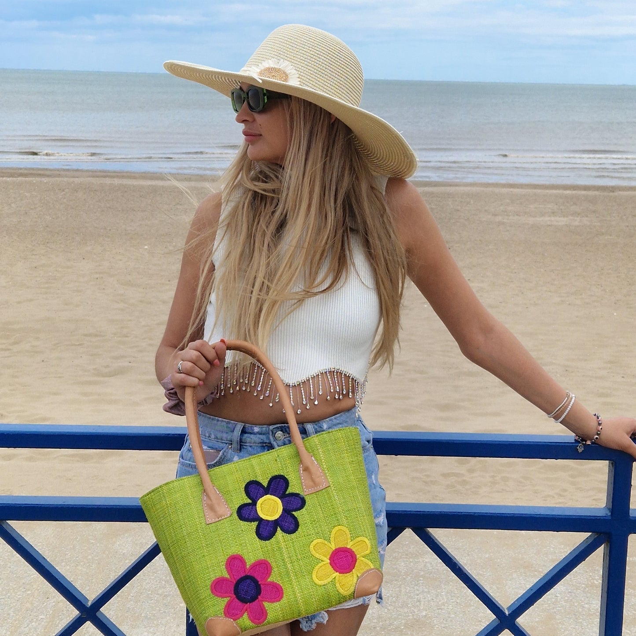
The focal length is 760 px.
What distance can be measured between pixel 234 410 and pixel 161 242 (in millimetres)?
10524

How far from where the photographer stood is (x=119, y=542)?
352 centimetres

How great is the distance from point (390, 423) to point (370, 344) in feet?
13.7

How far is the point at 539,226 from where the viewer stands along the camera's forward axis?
537 inches

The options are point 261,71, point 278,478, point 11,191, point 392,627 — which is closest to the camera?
point 278,478

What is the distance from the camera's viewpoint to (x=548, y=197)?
17.2m

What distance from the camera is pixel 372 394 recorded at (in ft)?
20.7

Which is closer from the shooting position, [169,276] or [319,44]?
[319,44]

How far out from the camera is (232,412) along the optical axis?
1.58 meters

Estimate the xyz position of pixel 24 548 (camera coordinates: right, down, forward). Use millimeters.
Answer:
(-680, 533, 1768)

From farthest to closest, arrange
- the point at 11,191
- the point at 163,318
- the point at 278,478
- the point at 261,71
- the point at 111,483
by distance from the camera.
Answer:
the point at 11,191, the point at 163,318, the point at 111,483, the point at 261,71, the point at 278,478

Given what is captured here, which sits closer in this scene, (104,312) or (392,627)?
(392,627)

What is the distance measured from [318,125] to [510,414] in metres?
4.69

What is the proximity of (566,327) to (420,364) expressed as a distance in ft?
6.91

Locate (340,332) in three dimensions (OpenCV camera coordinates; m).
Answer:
(0.05, 0.03, 1.57)

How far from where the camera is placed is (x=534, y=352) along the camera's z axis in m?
7.39

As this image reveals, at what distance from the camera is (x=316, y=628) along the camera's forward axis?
1.50 metres

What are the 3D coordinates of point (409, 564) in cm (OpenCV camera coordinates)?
(41, 110, 339)

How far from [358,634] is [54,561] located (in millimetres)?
1420

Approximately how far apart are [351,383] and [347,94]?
639mm

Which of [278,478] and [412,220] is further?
[412,220]

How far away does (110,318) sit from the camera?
8.12 m

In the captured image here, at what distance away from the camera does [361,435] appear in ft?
5.27
